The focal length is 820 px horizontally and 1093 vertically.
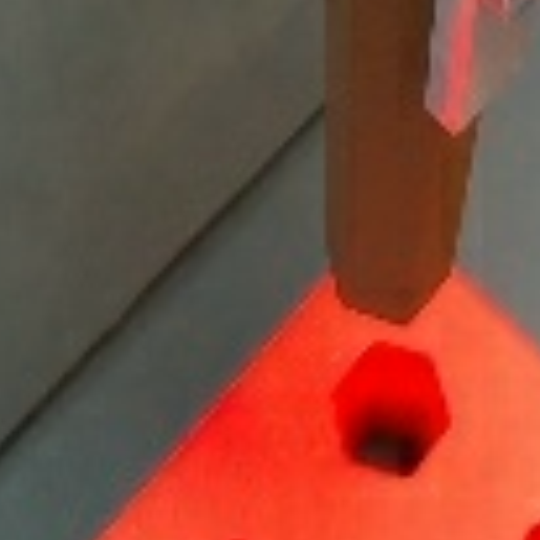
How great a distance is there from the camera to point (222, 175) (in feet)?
1.152

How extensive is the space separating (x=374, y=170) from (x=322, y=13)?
0.211m

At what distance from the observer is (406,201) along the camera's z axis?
0.562 feet

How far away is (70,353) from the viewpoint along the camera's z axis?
1.077 ft

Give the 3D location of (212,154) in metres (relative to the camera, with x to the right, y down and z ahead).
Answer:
(-0.024, -0.037, 0.348)

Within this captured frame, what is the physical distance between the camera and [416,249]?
180 millimetres

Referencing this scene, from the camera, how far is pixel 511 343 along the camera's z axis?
10.43 inches

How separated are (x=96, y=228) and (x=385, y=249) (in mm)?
174

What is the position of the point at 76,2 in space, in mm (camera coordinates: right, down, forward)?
(-74, -78, 318)

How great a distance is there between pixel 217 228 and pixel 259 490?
0.397ft

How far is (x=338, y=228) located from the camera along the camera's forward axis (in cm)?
18.7

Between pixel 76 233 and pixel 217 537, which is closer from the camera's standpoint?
pixel 217 537

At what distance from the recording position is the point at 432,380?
0.268 metres

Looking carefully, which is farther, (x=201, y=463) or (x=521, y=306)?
(x=521, y=306)

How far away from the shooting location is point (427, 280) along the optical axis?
0.618ft

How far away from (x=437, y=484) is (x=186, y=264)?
0.465 ft

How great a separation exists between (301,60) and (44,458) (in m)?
0.163

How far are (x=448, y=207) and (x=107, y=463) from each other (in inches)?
7.26

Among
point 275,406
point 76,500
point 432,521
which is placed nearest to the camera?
point 432,521

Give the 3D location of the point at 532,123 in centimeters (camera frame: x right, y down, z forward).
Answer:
(12.0, -5.0, 36.4)

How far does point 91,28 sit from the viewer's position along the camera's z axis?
32.2cm

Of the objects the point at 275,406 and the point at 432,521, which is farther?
the point at 275,406

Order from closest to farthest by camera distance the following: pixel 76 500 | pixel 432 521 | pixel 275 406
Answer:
pixel 432 521
pixel 275 406
pixel 76 500
